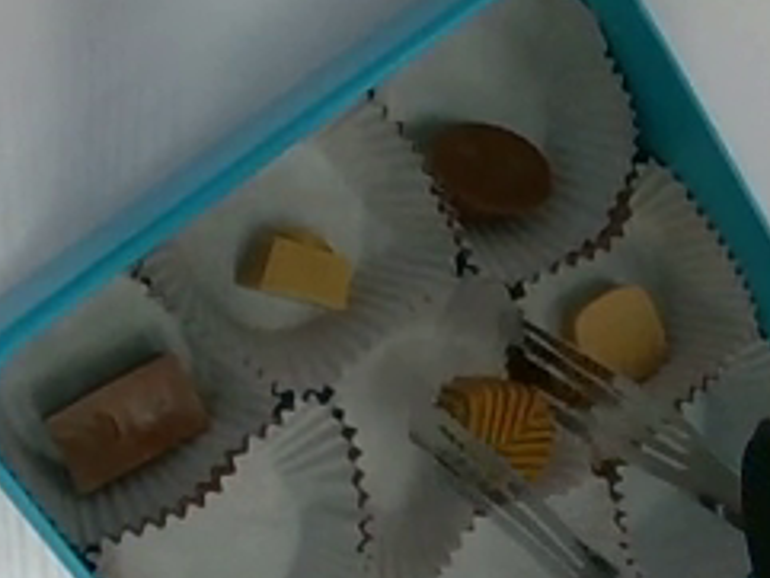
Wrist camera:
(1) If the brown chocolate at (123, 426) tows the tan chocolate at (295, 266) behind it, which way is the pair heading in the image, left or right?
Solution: Left
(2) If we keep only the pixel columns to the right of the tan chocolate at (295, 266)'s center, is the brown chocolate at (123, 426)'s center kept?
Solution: No
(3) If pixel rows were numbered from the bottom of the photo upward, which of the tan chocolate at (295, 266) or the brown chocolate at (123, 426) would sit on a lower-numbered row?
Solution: The brown chocolate
